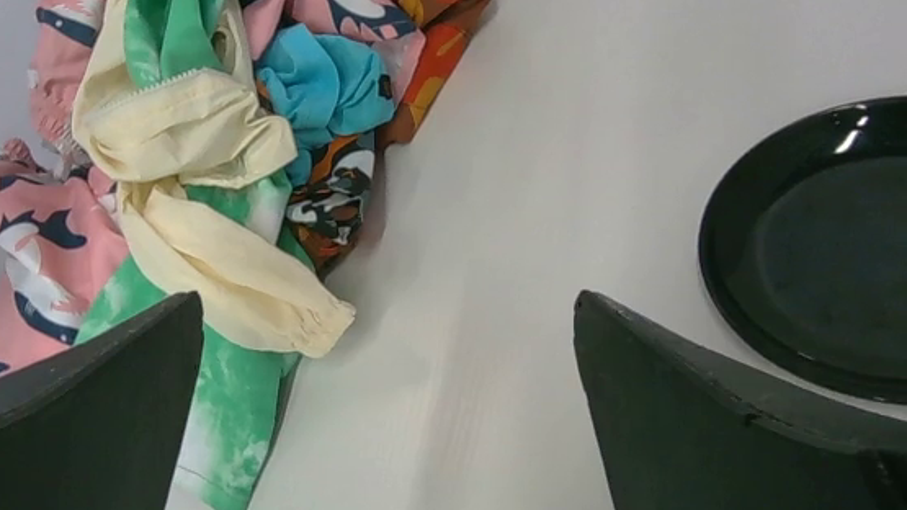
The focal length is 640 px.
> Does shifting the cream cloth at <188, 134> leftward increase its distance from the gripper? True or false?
True
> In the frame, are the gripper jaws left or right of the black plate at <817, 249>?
Left
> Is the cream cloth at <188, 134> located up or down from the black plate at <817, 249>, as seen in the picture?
Up
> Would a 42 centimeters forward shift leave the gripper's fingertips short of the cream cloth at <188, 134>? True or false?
False
